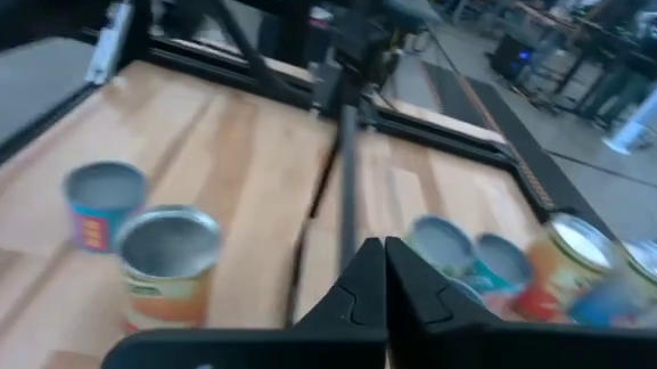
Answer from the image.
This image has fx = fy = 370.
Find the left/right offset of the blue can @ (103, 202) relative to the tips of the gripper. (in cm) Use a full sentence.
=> Compared with the fingertips, the blue can @ (103, 202) sits off to the side by 22.5 cm left.
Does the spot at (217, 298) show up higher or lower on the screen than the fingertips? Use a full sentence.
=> The spot at (217, 298) is lower in the picture.
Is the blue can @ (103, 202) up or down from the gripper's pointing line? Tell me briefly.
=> You'd move down.
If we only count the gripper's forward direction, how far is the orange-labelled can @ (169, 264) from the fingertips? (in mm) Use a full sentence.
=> Counting only the direction the gripper points, the orange-labelled can @ (169, 264) is ahead of the jaw tips by 118 mm.
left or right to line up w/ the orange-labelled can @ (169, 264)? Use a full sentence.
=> To line up with the orange-labelled can @ (169, 264), the gripper must shift left.
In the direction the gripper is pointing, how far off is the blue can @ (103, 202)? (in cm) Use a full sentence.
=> For the fingertips to be even with the blue can @ (103, 202), the arm must advance 19.8 cm.
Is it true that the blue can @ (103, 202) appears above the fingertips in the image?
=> Yes.
